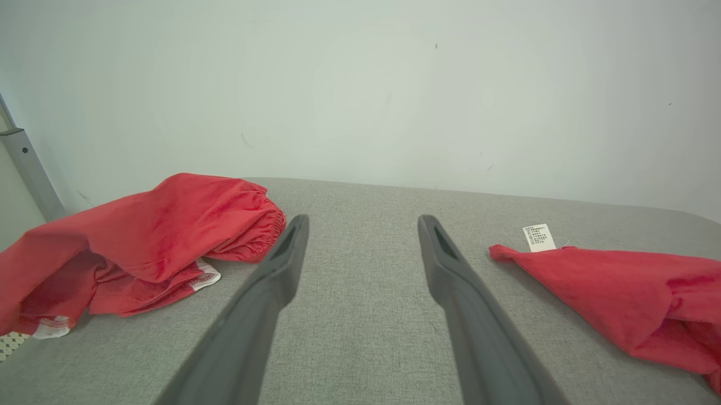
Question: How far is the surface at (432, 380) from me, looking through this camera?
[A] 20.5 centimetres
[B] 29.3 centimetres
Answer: A

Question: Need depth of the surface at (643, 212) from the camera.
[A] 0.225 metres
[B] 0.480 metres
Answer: B

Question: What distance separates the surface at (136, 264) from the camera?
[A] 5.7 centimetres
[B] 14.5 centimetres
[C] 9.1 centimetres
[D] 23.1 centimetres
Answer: D

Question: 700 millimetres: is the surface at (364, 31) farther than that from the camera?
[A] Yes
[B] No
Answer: B

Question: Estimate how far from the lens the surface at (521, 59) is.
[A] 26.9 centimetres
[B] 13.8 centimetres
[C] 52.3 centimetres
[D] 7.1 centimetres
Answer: C

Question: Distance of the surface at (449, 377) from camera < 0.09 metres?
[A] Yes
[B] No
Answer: B

